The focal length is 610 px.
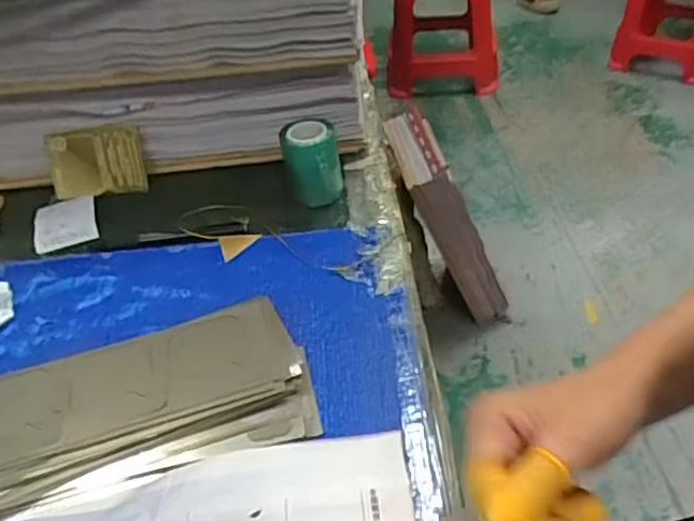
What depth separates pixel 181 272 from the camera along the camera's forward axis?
0.504 metres

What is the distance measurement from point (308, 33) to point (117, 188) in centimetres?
23.9

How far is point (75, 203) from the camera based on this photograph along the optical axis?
0.574 m

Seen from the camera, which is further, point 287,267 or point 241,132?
point 241,132

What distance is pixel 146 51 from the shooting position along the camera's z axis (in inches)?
21.01

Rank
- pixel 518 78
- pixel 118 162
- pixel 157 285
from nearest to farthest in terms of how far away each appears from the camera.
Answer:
pixel 157 285, pixel 118 162, pixel 518 78

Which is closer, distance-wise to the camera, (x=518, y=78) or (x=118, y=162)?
(x=118, y=162)

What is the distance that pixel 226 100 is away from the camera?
1.877ft

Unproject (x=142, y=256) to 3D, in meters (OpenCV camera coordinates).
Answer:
(-0.171, -0.003, 0.524)

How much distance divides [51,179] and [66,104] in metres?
0.078

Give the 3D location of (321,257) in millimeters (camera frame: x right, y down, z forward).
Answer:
(-21, -2, 498)

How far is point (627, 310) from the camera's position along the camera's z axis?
4.456 ft

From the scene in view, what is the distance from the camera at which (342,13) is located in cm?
50.9

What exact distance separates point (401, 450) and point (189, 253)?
0.853 feet

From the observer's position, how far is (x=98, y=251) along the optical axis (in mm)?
539

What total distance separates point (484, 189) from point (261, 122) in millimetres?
1172

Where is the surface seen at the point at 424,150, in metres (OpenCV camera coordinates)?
(0.146, -0.207, 1.142)

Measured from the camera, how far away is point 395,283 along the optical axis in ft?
1.565

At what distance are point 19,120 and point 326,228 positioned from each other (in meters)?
0.301

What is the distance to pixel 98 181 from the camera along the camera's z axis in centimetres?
60.0

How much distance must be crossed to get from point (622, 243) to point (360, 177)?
1.136m

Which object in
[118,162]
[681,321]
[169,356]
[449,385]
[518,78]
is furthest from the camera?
[518,78]

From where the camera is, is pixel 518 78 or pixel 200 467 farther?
pixel 518 78
